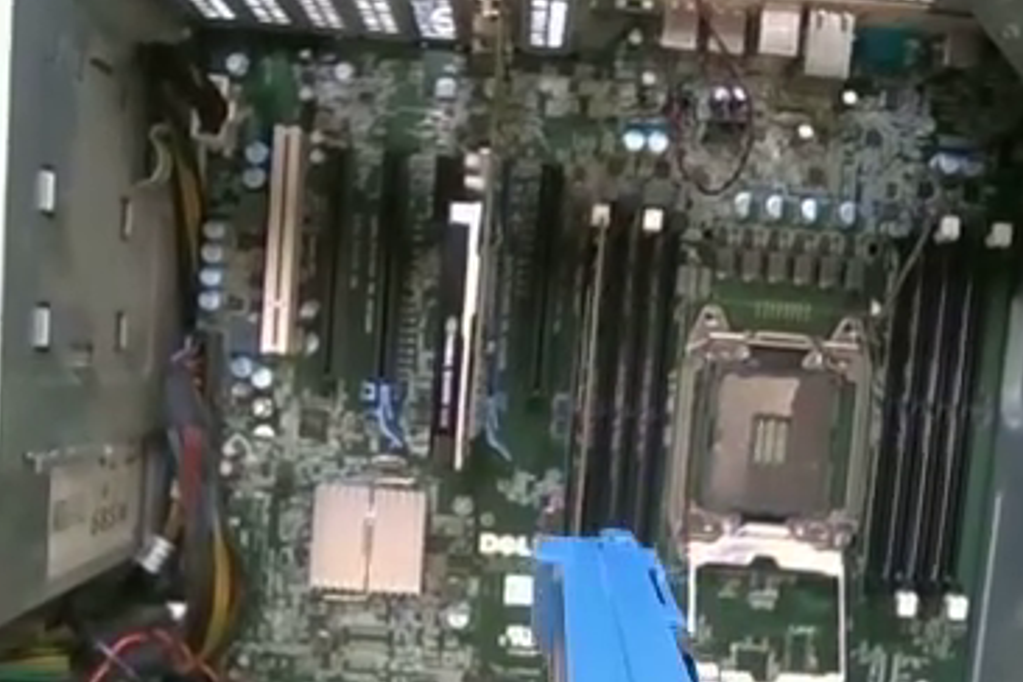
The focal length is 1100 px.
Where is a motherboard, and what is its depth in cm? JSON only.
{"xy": [669, 297], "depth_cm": 42.9}
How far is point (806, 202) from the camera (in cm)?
42.5
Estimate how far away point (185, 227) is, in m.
0.42
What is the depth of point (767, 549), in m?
0.44
